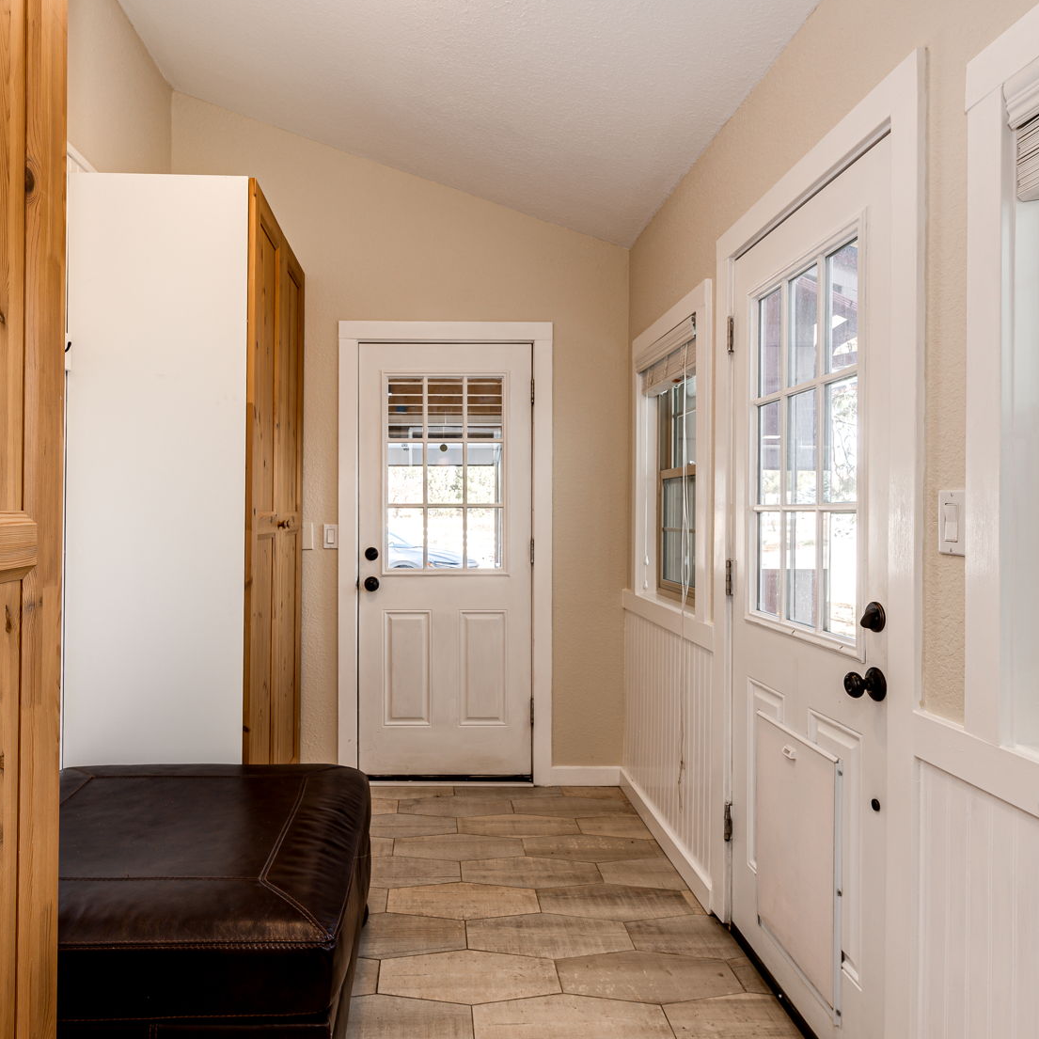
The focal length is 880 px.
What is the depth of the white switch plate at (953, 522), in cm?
141.9
